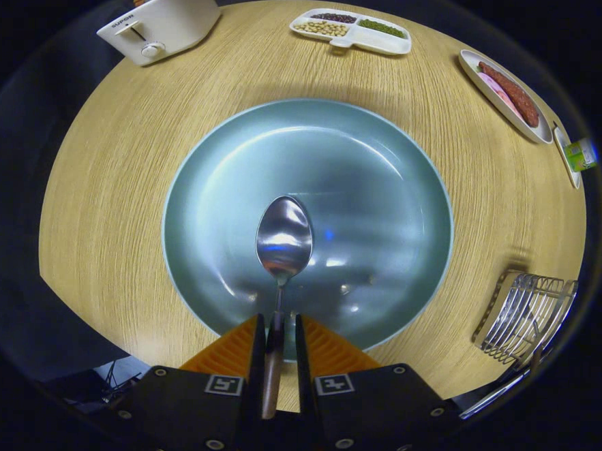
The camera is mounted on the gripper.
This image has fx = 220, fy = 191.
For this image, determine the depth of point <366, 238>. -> I'd say 161 millimetres.
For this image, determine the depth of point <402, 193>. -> I'd say 158 millimetres.
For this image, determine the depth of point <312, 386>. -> I'd say 62 millimetres.
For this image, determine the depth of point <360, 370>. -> I'd say 75 millimetres.
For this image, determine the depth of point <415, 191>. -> I'd say 153 millimetres.
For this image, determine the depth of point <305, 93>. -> I'd say 184 millimetres.
